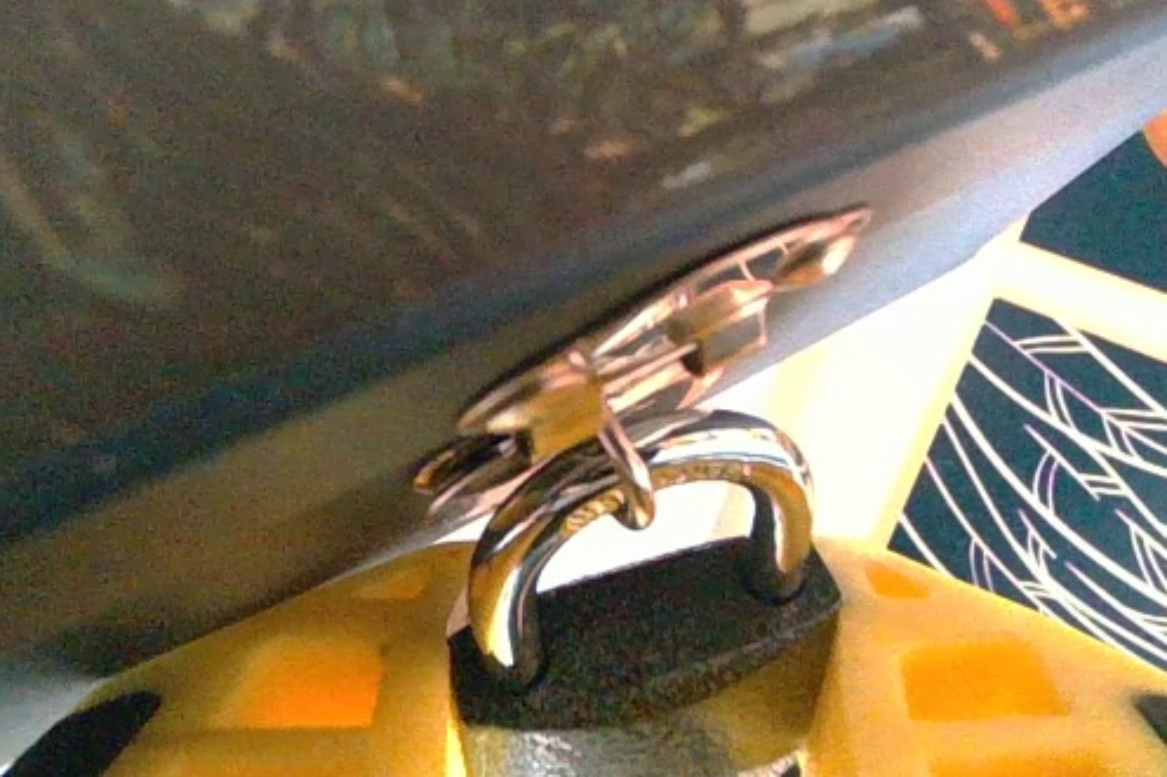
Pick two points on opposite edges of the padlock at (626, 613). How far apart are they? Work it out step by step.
Physical span ≈ 2.9 cm
Opposite edges: (469, 613), (836, 613)
Span in the image = 836 − 469 = 367 px
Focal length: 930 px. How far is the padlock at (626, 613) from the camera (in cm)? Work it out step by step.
Distance = focal length × physical span ÷ span in the image = 930 × 2.9 ÷ 367 = 7.3 cm
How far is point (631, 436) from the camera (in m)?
0.071
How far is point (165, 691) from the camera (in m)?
0.063
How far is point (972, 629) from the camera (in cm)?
7.0
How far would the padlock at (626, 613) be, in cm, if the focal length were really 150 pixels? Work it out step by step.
Distance = focal length × physical span ÷ span in the image = 150 × 2.9 ÷ 367 = 1.2 cm
